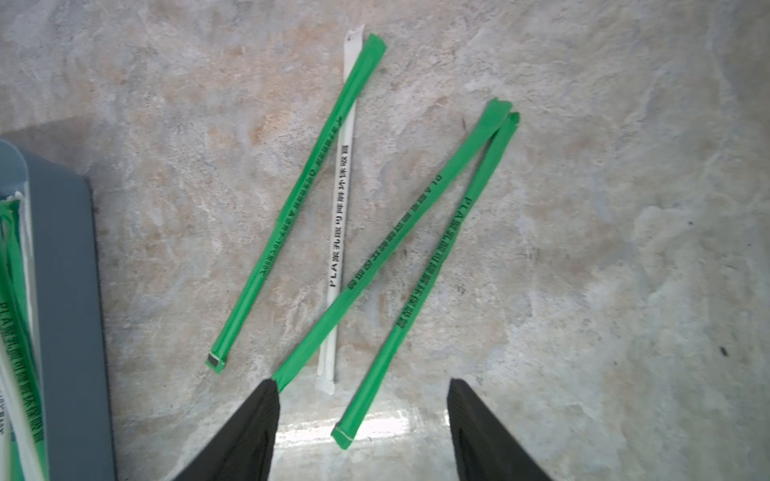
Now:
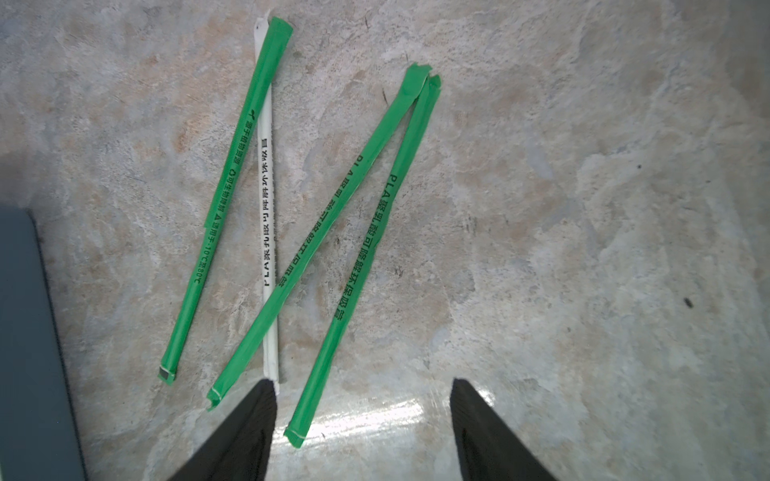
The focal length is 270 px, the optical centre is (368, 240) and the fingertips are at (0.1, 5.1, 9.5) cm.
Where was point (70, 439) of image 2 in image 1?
[103, 417]
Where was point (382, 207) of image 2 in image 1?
[455, 226]
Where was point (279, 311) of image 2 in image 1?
[344, 313]
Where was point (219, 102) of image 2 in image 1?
[301, 102]
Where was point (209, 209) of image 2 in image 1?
[282, 204]
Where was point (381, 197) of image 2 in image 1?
[454, 216]
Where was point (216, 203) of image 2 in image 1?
[292, 200]
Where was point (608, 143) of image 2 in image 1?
[664, 198]
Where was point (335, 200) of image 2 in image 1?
[411, 214]
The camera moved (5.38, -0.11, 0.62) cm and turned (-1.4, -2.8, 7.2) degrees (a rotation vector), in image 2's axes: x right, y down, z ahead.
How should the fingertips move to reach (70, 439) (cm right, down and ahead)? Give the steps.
Same point in image 1: (103, 417)
Lens distortion: small
With the camera's turn undone = (103, 417) rotated by (1.4, 2.8, -7.2) degrees = (154, 429)
Parallax in x = 154 - 70 = 84 px
Pixels from centre = 154 - 368 = -214 px
Depth = (focal length * move right - pixels from centre * move ahead) / parallax = (270 * 5.38 - (-214) * 0.62) / 84 = (1452.6 - (-132.68)) / 84 = 1585.28 / 84 = 18.9 cm
Right of the camera: about -20.9 cm
Down from the camera: about 13.1 cm
Offset = (right, down, depth) - fingertips = (-20.9, 13.1, 18.9) - (0.1, 5.1, 9.5) = (-21.0, 8.0, 9.4) cm
Between the fingers? no
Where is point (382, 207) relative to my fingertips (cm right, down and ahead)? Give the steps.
Same point in image 1: (455, 226)
Lens distortion: small
With the camera's turn undone = (455, 226) rotated by (1.4, 2.8, -7.2) degrees = (467, 207)
Parallax in x = 467 - 382 = 85 px
Pixels from centre = 467 - 368 = 99 px
Depth = (focal length * move right - pixels from centre * move ahead) / parallax = (270 * 5.38 - 99 * 0.62) / 85 = (1452.6 - 61.38) / 85 = 1391.22 / 85 = 16.4 cm
Right of the camera = (x - centre x) * depth / focal length = (382 - 368) * 16.4 / 270 = 0.9 cm
Down from the camera = (y - centre y) * depth / focal length = (207 - 240) * 16.4 / 270 = -2.0 cm
Offset = (right, down, depth) - fingertips = (0.9, -2.0, 16.4) - (0.1, 5.1, 9.5) = (0.8, -7.1, 6.9) cm
Between the fingers? no
